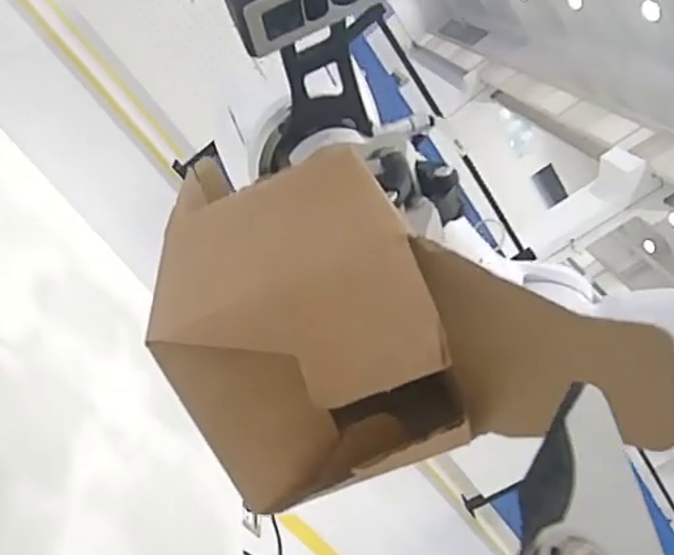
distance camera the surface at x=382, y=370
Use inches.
About 6.8 in.
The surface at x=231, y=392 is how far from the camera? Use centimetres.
About 17.6 cm.
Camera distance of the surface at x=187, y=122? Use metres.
About 3.062 m.
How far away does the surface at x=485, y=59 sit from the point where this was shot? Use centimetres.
About 680.2 cm.
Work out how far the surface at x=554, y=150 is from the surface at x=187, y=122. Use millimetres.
About 4417 mm.
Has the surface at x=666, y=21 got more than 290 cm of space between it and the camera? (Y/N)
Y.
